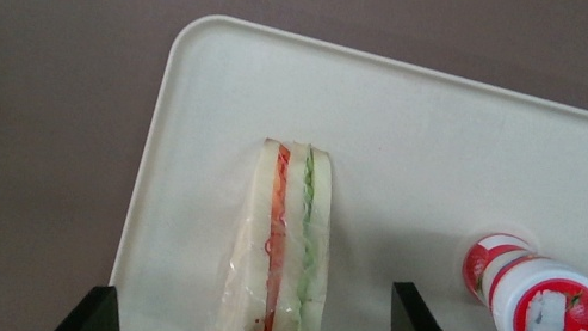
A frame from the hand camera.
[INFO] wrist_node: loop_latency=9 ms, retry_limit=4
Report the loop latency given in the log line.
9 ms
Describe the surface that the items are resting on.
The items are on a pale, off-white tray with a raised rim, set on a brownish-grey surface.
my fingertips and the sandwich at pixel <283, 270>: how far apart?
About 8.5cm
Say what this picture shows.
A wrapped sandwich with red and green fillings and a red and white bottle lie on a pale tray, with the dark tips of a gripper at the bottom edge.
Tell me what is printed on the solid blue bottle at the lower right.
It isn't blue; it's red and white, with strawberry pictures.
